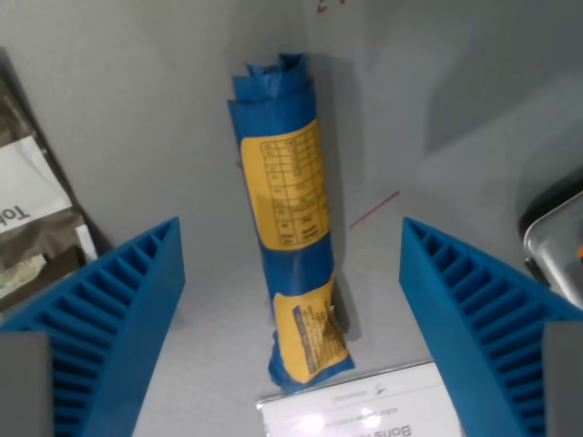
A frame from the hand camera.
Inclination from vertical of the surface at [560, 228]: 66°
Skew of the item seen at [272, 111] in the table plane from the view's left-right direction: 81°
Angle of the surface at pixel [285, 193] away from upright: 77°
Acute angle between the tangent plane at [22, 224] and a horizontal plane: 4°
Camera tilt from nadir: 21°
